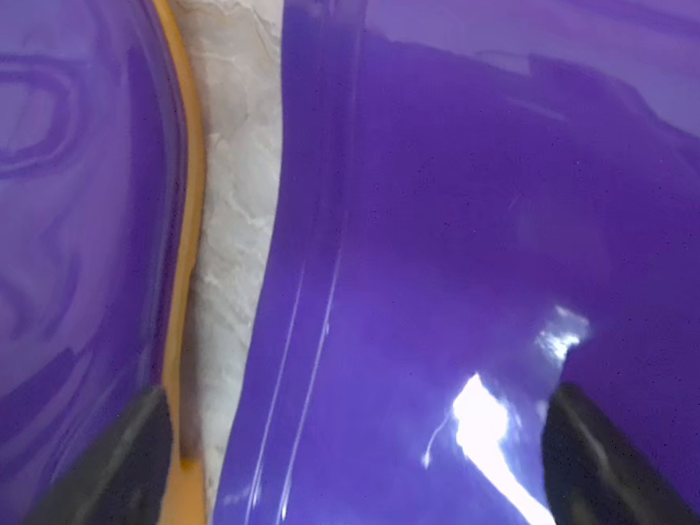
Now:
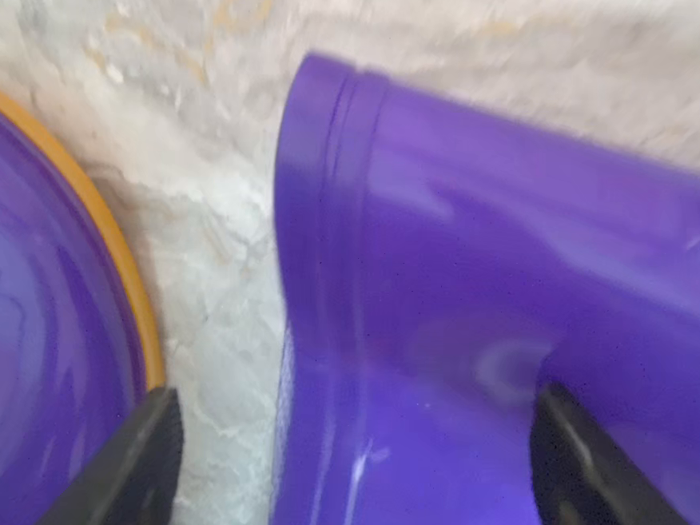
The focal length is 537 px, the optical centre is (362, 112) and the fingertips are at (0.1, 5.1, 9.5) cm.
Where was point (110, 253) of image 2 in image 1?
[169, 46]
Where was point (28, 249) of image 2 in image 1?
[102, 24]
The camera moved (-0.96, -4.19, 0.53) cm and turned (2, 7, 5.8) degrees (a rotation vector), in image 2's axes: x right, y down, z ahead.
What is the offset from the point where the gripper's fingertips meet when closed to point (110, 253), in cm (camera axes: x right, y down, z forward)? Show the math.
Same point in image 1: (169, 46)
Lens distortion: small
Corrected for the turn = (169, 46) rotated by (-2, -7, -5.8) degrees = (87, 86)
Parallax in y = 86 − 253 = -167 px
Pixels from centre = 86 − 112 = -26 px
Depth = (focal length × move down − pixels from centre × move ahead) / parallax = (537 × (-4.19) − (-26) × 0.53) / (-167) = (-2250.03 − (-13.78)) / (-167) = -2236.25 / (-167) = 13.4 cm
Right of the camera ≈ -6.3 cm
Down from the camera ≈ 3.3 cm
Offset = (right, down, depth) − fingertips = (-6.3, 3.3, 13.4) − (0.1, 5.1, 9.5) = (-6.4, -1.8, 3.9) cm
Would closing now pinch that exact spot? no
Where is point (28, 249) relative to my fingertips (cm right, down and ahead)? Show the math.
Same point in image 1: (102, 24)
Lens distortion: small, but non-square pixels can throw off triangulation
Estimated depth ≈ 12.6 cm
Right of the camera ≈ -7.8 cm
Down from the camera ≈ 3.0 cm
Offset = (right, down, depth) − fingertips = (-7.8, 3.0, 12.6) − (0.1, 5.1, 9.5) = (-7.9, -2.1, 3.1) cm
Would closing now pinch that exact spot? no
